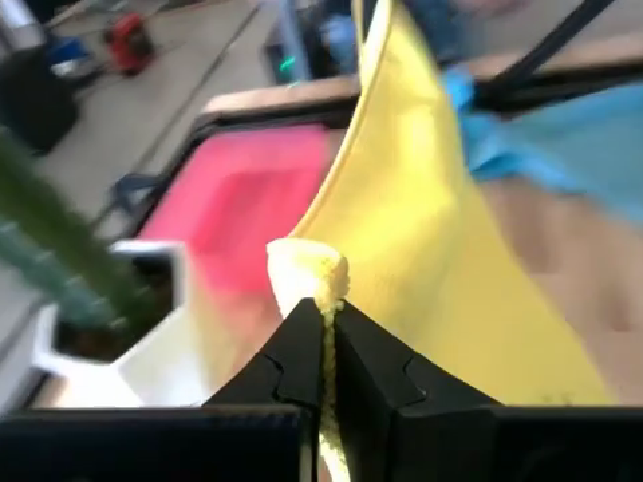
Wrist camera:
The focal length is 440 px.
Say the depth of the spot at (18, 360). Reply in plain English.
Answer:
The spot at (18, 360) has a depth from the camera of 167.4 cm.
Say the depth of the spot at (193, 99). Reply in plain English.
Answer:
The spot at (193, 99) has a depth from the camera of 305.2 cm.
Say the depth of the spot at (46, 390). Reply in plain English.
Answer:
The spot at (46, 390) has a depth from the camera of 47.2 cm.
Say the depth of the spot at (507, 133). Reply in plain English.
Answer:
The spot at (507, 133) has a depth from the camera of 59.1 cm.
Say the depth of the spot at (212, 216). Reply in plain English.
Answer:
The spot at (212, 216) has a depth from the camera of 62.1 cm.
